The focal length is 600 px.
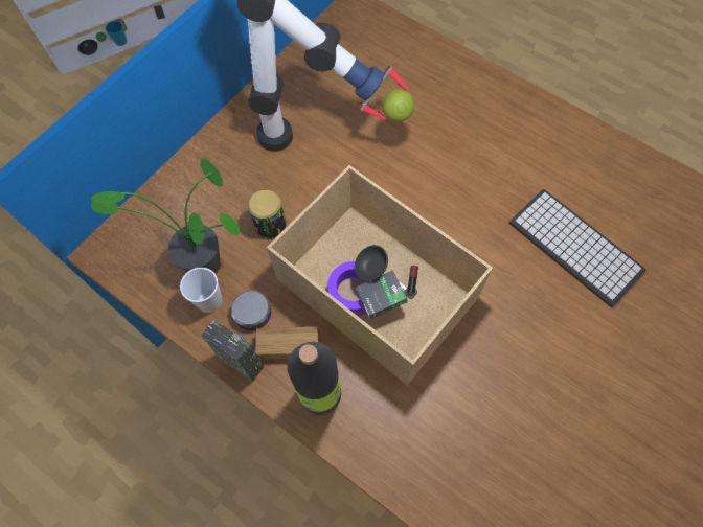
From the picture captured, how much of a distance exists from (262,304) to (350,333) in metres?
0.208

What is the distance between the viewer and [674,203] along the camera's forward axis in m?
1.452

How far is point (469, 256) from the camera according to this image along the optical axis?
1.227 metres

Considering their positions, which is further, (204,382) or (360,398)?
(204,382)

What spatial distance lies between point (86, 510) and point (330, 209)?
125.5 cm

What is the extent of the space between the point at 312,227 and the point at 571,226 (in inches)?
24.06

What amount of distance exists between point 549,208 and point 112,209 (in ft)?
3.190

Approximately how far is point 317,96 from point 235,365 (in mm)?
764

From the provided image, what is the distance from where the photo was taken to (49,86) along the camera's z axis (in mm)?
2538

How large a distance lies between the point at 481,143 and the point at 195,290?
0.794 metres

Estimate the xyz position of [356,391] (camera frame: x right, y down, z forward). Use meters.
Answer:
(0.010, 0.272, 1.279)

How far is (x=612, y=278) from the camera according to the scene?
4.445ft

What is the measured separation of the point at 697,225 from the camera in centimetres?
142.6

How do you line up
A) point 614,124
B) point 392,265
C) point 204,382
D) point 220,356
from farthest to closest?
point 614,124 > point 204,382 > point 392,265 > point 220,356

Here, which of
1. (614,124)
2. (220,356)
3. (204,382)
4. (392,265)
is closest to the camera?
(220,356)

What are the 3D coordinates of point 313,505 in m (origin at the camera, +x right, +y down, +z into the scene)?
(-0.116, 0.739, 1.845)

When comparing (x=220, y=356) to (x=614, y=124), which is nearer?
(x=220, y=356)

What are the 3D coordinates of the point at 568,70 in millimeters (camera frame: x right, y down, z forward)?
(918, -817, 2528)

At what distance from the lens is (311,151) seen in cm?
153.3

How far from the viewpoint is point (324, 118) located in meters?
1.575

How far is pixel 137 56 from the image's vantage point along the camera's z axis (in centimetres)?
126.7

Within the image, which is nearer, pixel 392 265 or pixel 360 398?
pixel 360 398

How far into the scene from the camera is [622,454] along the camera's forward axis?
1.214 metres
